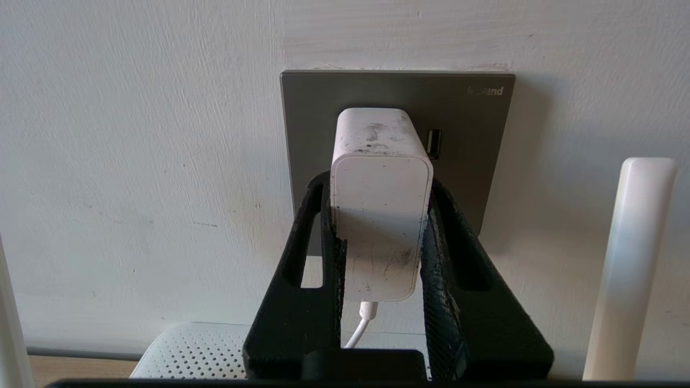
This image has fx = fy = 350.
- What is the longest measurement of the small white rounded-cube plastic adapter near (380, 199)?
- approximately 0.069 m
- Any idea how wide the small white rounded-cube plastic adapter near (380, 199) is?
- approximately 0.029 m
- Looking at this photo, what's the depth of the flat white router near (188, 350)?
- approximately 0.202 m
